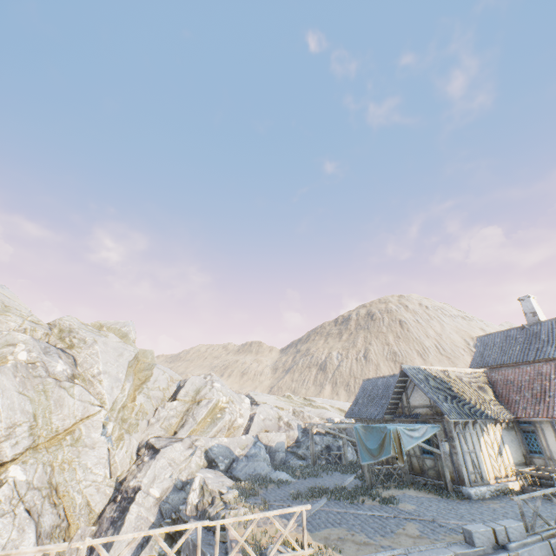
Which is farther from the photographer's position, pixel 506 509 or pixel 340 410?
pixel 340 410

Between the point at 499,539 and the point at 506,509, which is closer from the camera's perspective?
the point at 499,539

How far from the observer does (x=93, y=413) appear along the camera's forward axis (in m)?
19.0

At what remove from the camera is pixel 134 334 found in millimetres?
27734

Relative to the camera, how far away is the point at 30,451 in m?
15.7

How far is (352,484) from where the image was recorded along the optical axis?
642 inches

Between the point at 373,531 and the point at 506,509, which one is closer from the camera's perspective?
the point at 373,531

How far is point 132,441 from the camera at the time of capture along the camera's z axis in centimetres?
1981

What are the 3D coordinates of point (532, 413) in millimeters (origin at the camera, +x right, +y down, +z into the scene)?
(14317, 7585, 15609)

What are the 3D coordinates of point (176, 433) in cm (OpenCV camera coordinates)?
(-769, 1184, 2111)

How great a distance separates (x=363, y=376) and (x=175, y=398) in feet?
210

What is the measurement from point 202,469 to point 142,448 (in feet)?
20.0

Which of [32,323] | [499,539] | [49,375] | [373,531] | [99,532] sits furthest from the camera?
[32,323]

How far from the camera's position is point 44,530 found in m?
14.2

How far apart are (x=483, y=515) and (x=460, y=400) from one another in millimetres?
6139

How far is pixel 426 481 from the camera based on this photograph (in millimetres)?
15320

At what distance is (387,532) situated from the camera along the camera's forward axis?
32.1 feet

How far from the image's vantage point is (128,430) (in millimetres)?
20438

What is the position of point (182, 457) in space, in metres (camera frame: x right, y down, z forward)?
(-6.49, 12.23, 18.95)

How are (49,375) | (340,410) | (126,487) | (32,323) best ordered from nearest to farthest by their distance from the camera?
(126,487)
(49,375)
(32,323)
(340,410)

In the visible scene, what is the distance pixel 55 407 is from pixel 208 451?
10.3 meters

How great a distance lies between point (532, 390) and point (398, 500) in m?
11.0

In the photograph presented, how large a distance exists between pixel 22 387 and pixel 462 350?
9307 centimetres
